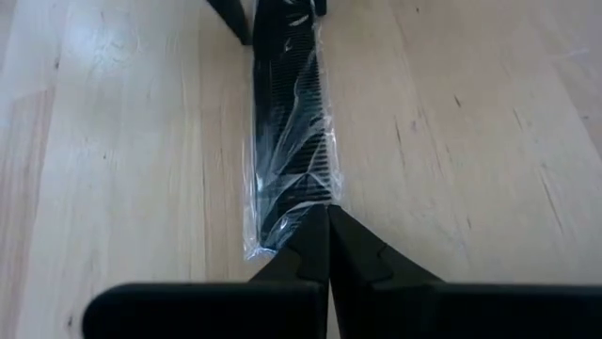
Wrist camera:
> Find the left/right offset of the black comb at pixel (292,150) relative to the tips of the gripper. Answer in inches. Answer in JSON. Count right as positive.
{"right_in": -0.5}
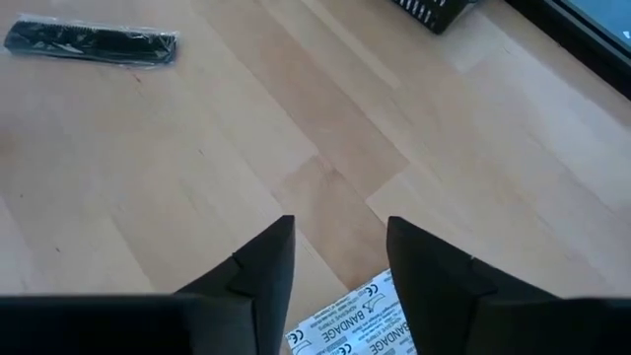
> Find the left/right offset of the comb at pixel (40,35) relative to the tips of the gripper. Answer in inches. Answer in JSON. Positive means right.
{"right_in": -8.9}
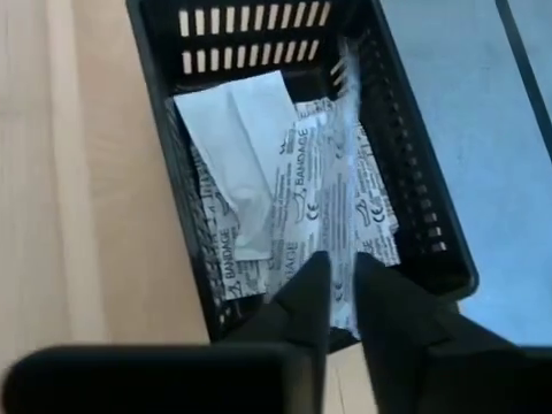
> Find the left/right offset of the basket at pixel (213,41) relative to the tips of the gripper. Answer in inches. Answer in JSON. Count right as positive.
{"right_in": -2.2}
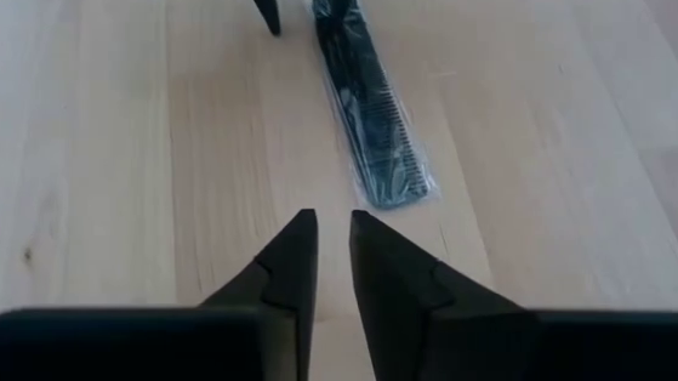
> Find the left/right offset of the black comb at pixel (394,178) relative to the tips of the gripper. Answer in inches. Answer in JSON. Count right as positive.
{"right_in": 1.4}
